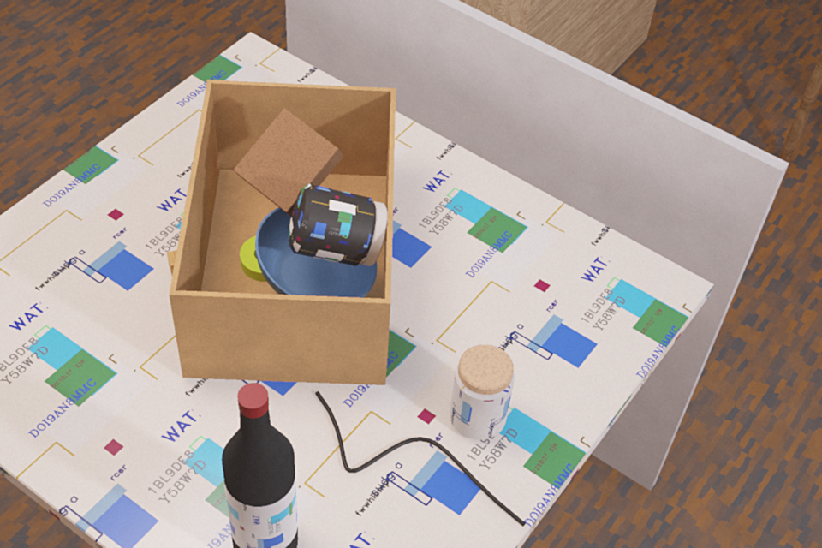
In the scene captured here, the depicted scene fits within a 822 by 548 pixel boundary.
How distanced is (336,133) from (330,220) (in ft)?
0.924

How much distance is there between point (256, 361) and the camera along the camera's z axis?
1.494 meters

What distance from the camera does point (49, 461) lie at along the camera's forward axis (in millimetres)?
1436

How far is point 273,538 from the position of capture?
130.4 centimetres

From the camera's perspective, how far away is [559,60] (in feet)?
5.684

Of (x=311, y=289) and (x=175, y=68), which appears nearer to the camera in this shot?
(x=311, y=289)

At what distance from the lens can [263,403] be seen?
3.764 ft

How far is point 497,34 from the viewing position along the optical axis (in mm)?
1776

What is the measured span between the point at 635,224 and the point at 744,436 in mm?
722

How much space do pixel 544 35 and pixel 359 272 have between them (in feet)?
3.663

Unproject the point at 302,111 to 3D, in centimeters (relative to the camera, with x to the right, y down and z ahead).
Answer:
(-15.2, -22.8, 167.1)

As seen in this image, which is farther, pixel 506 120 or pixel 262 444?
pixel 506 120

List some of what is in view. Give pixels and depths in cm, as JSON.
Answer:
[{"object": "box", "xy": [288, 160], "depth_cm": 154.0}, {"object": "bottle", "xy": [259, 477], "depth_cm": 121.0}]

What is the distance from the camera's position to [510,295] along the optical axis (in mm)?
1639

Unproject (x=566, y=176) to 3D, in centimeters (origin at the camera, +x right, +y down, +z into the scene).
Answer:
(24.5, -15.3, 187.5)

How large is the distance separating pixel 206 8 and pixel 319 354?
1882 mm

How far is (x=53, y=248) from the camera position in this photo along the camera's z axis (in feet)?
5.411

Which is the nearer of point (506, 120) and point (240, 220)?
point (240, 220)
